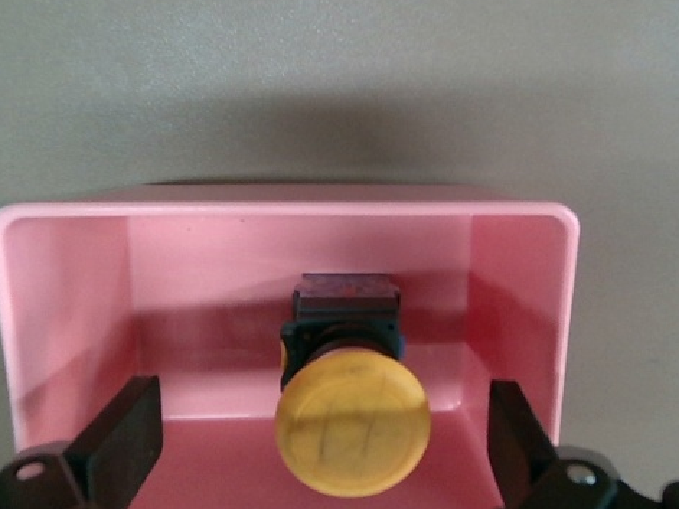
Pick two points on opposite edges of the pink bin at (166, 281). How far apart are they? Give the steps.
Real span ≈ 14.5 cm
Opposite edges: (6, 359), (564, 359)
Span in the image = 564 - 6 = 558 px
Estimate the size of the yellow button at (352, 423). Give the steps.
Real span ≈ 3.8 cm
Opposite edges: (276, 423), (430, 423)
Span in the image = 430 - 276 = 154 px
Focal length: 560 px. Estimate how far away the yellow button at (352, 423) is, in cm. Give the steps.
Distance = focal length · real span / span in the image = 560 · 3.8 / 154 = 13.8 cm
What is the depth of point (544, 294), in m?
0.164
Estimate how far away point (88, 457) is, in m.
0.113
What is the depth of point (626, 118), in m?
0.216
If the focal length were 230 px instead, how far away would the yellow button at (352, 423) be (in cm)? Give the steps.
Distance = focal length · real span / span in the image = 230 · 3.8 / 154 = 5.7 cm
